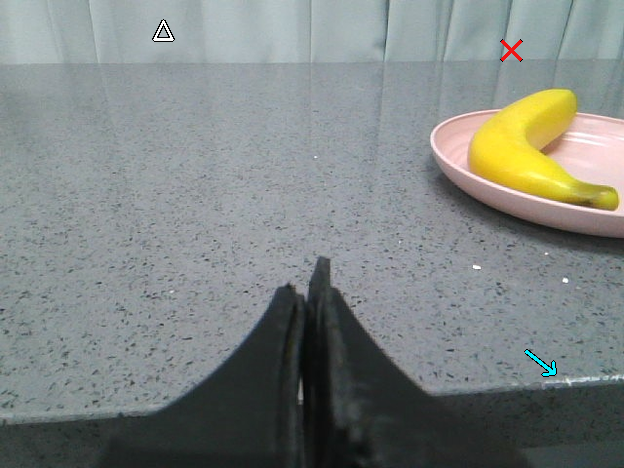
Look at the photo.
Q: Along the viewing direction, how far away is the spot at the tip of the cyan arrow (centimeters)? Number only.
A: 19.3
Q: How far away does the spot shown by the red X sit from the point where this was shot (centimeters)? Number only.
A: 78.2
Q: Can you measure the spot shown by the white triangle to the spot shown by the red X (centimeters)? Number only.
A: 55.3
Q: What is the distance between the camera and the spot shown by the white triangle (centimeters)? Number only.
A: 73.7
